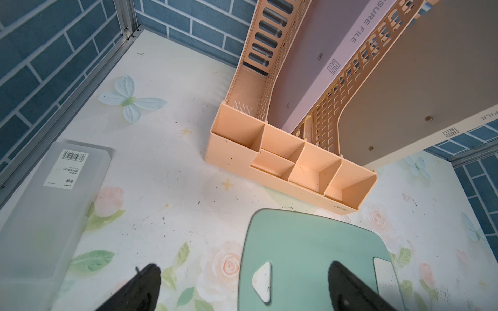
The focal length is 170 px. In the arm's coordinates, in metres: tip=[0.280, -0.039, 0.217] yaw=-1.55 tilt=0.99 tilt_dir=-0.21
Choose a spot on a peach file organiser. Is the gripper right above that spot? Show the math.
Peach file organiser: pixel (272, 157)
Spot straight below the gripper: (198, 265)
Offset right in the image ≈ 0.107 m
Offset up in the image ≈ 0.164 m
Image right, in the arm's axes = (cos(yaw), sin(yaw)) = (cos(-1.55), sin(-1.55)) = (0.021, -1.000)
Image up, in the arm's axes = (-sin(yaw), cos(yaw)) = (1.000, 0.021)
Move = offset right × image right + offset up × image up = 0.107 × (0.021, -1.000) + 0.164 × (1.000, 0.021) = (0.166, -0.104) m
Goal = tip + move = (0.280, -0.039) + (0.166, -0.104) = (0.446, -0.143) m
Length of the move = √(0.166² + (-0.104)²) = 0.196 m
Lined up (within 0.02 m)? 0.196 ≥ 0.02, so no
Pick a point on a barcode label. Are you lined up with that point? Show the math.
Barcode label: pixel (78, 157)
Spot straight below the gripper: (198, 265)
Offset right in the image ≈ -0.195 m
Offset up in the image ≈ 0.137 m
Image right, in the arm's axes = (cos(yaw), sin(yaw)) = (cos(-1.55), sin(-1.55)) = (0.021, -1.000)
Image up, in the arm's axes = (-sin(yaw), cos(yaw)) = (1.000, 0.021)
Move = offset right × image right + offset up × image up = -0.195 × (0.021, -1.000) + 0.137 × (1.000, 0.021) = (0.133, 0.198) m
Goal = tip + move = (0.280, -0.039) + (0.133, 0.198) = (0.413, 0.159) m
Length of the move = √(0.133² + 0.198²) = 0.239 m
Lined up (within 0.02 m)? 0.239 ≥ 0.02, so no
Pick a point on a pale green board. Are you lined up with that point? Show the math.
Pale green board: pixel (299, 241)
Spot straight below the gripper: (198, 265)
Offset right in the image ≈ 0.186 m
Offset up in the image ≈ 0.037 m
Image right, in the arm's axes = (cos(yaw), sin(yaw)) = (cos(-1.55), sin(-1.55)) = (0.021, -1.000)
Image up, in the arm's axes = (-sin(yaw), cos(yaw)) = (1.000, 0.021)
Move = offset right × image right + offset up × image up = 0.186 × (0.021, -1.000) + 0.037 × (1.000, 0.021) = (0.041, -0.185) m
Goal = tip + move = (0.280, -0.039) + (0.041, -0.185) = (0.321, -0.224) m
Length of the move = √(0.041² + (-0.185)²) = 0.189 m
Lined up (within 0.02 m)? 0.189 ≥ 0.02, so no
